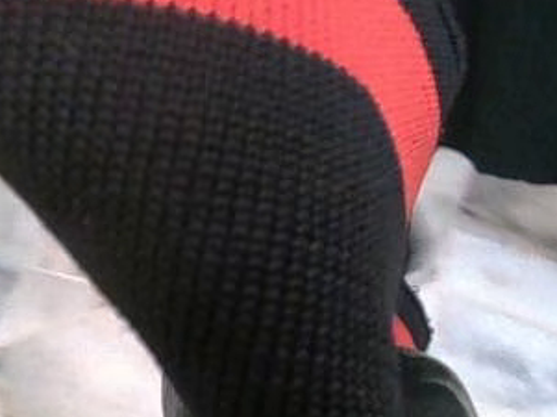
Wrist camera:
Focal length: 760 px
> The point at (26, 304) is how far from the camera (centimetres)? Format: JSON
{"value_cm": 106.3}
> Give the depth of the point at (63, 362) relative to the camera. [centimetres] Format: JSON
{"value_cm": 98.5}
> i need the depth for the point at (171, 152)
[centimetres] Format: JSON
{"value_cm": 5.4}
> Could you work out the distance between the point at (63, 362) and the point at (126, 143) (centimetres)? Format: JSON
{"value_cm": 99.3}
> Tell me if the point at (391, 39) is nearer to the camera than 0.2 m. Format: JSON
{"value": true}
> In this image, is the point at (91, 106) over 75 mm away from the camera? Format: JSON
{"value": false}
